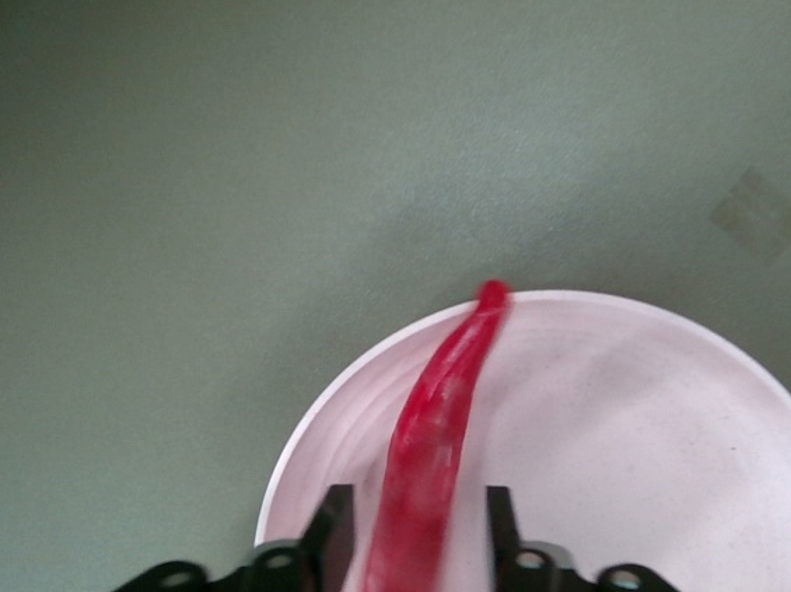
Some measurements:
For alignment with the small pale scrap, the direction of travel is right.
For alignment with the pink plate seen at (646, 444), the direction of travel is right.
The Euclidean distance from the gripper fingertips to the red chili is 0.028 m.
